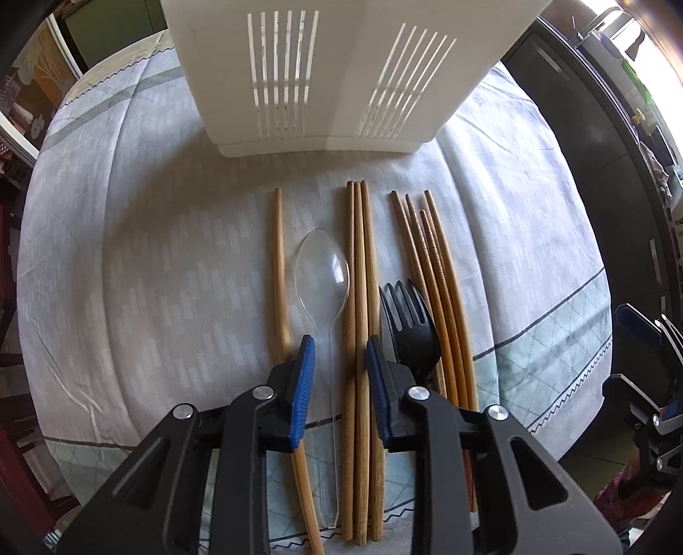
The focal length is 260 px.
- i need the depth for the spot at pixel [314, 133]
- It's about 0.13 m away.
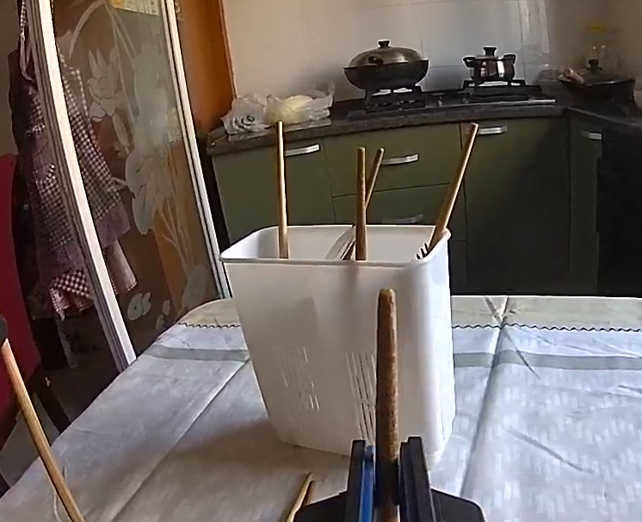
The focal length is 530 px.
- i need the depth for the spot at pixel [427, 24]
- It's about 2.15 m away.
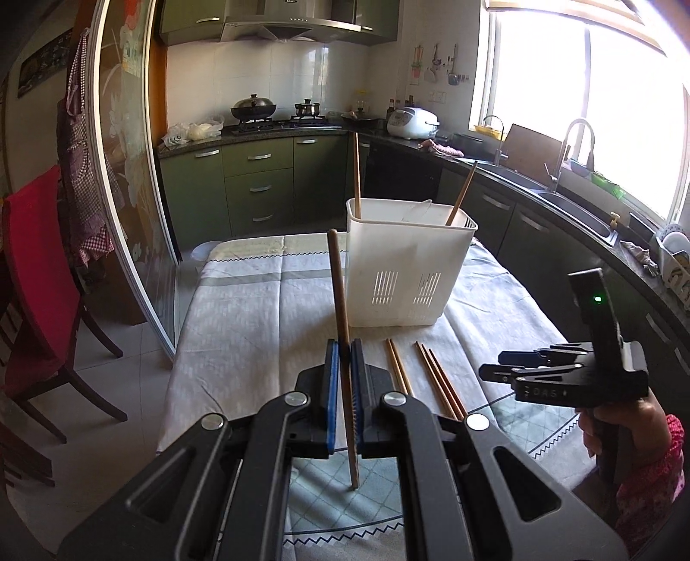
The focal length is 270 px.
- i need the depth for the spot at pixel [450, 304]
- It's about 0.40 m away.
